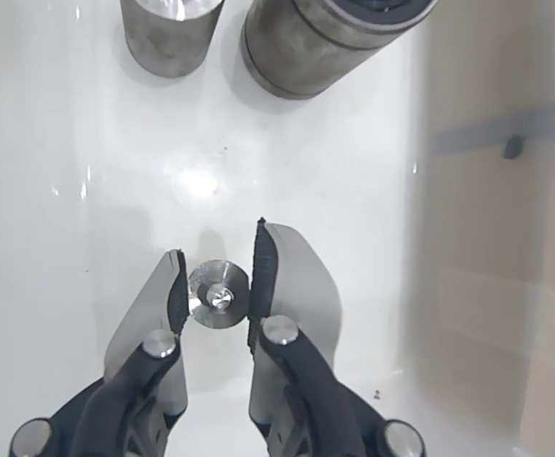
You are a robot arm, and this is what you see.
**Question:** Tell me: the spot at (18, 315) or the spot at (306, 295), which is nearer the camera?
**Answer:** spot at (306, 295)

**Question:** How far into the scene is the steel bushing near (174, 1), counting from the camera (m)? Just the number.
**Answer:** 0.109

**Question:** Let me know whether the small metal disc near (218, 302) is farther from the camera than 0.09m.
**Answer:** yes

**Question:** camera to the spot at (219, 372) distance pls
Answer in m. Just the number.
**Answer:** 0.174

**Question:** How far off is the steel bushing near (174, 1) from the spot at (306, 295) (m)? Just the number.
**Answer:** 0.101

